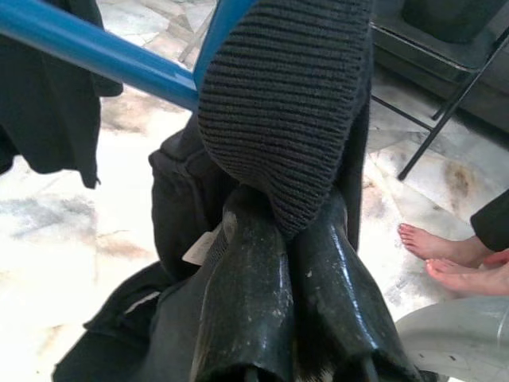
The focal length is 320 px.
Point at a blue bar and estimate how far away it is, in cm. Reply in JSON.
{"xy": [30, 21], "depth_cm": 9.0}
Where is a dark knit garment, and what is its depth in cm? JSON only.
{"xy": [285, 91], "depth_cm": 6.0}
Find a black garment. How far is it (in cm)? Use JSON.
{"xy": [490, 220], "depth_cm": 87.1}
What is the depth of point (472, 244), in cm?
91.4
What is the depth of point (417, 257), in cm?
97.7
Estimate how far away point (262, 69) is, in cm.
6.0
